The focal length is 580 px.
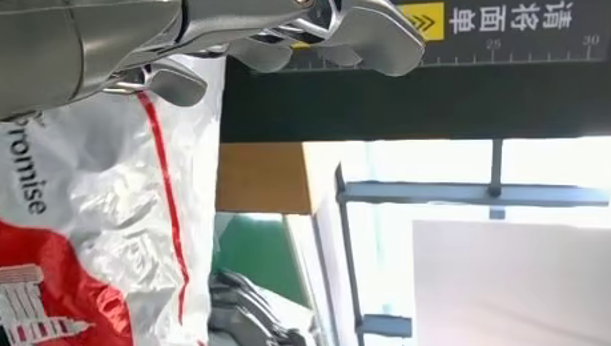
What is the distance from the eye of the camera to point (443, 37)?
34.2 centimetres

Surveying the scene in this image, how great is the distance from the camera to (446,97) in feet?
1.186

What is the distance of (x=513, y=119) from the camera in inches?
14.06

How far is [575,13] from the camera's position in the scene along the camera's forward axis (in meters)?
0.315

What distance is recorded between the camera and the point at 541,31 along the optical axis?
32.4 cm

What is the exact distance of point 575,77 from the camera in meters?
0.332

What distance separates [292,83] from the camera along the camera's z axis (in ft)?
1.270

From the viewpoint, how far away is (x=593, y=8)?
311mm
